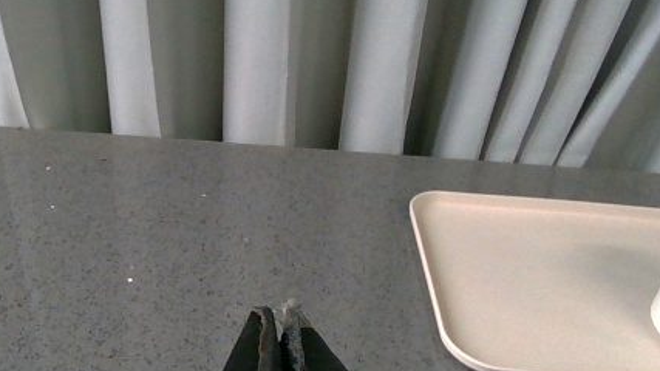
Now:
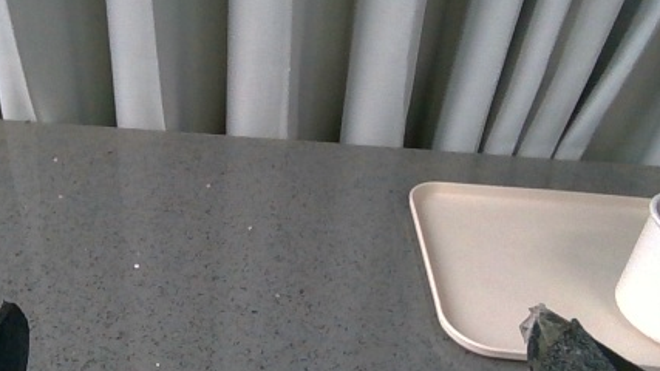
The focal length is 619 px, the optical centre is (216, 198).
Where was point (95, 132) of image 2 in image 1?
[88, 139]
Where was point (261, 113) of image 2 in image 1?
[259, 118]
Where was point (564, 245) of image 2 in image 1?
[568, 256]
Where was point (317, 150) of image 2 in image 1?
[315, 157]
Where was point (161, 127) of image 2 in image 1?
[156, 133]
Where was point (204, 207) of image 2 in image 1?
[200, 218]
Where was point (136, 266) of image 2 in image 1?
[130, 280]
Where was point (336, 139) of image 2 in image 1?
[334, 146]
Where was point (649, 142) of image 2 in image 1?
[653, 150]
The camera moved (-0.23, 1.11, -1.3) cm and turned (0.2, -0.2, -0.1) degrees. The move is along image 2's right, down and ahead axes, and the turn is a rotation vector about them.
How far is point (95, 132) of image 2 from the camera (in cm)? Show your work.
In image 1: (88, 139)
Lens distortion: small
Corrected for the turn = (88, 139) rotated by (-0.2, 0.2, 0.1) degrees = (90, 141)
Parallax in y = 141 - 132 = 9 px, too small to triangulate
Depth by eye ≈ 70.9 cm
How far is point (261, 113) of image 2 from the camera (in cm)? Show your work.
In image 1: (259, 118)
Lens distortion: small
Corrected for the turn = (259, 118) rotated by (-0.2, 0.2, 0.1) degrees = (261, 120)
Parallax in y = 120 - 113 = 7 px, too small to triangulate
Depth by eye ≈ 68.8 cm
